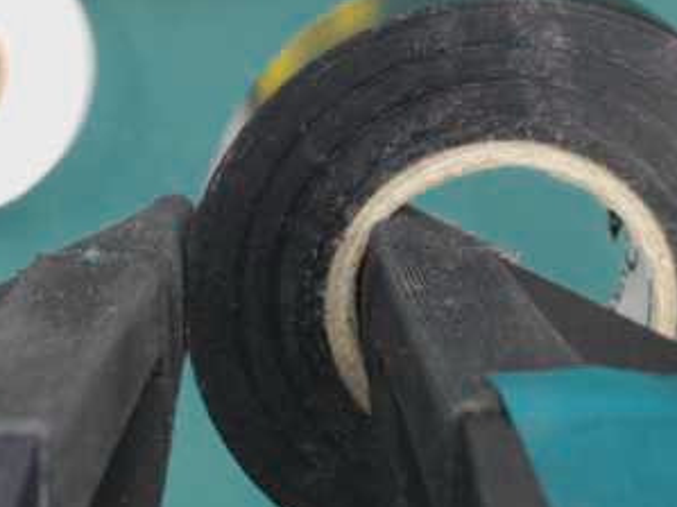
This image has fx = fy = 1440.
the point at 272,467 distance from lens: 152 mm
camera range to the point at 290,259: 142 mm
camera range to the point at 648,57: 133 mm
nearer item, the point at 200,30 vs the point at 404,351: the point at 404,351
